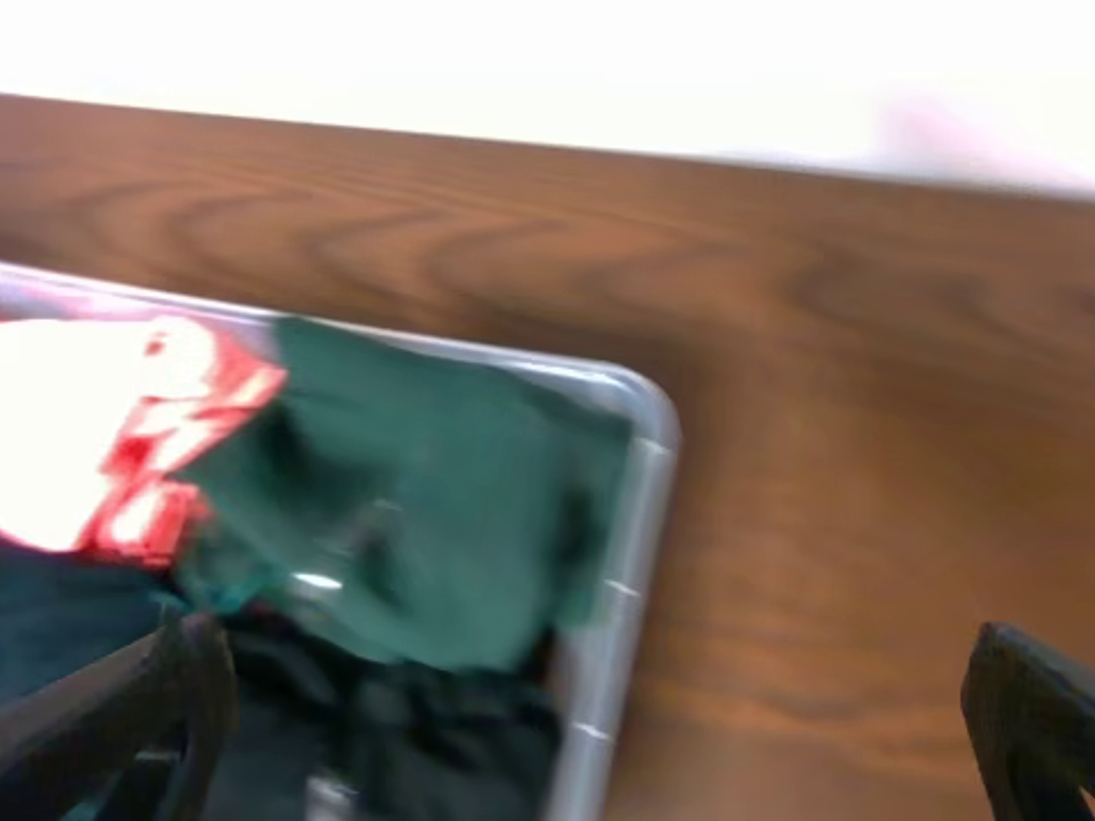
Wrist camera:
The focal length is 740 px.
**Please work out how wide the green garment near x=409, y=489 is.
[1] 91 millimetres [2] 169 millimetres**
[2] 169 millimetres

